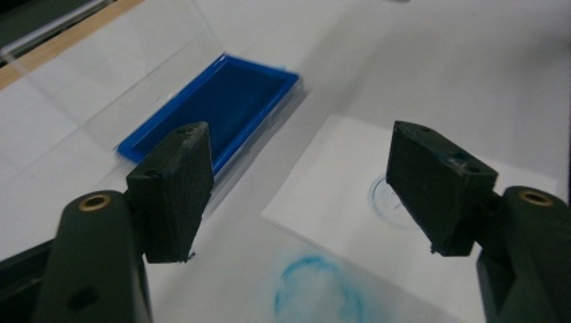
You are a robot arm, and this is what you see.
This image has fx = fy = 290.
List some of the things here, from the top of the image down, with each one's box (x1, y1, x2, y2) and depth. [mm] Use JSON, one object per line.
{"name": "blue ink pad", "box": [117, 55, 300, 175], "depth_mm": 243}
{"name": "white paper", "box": [263, 114, 485, 322], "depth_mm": 190}

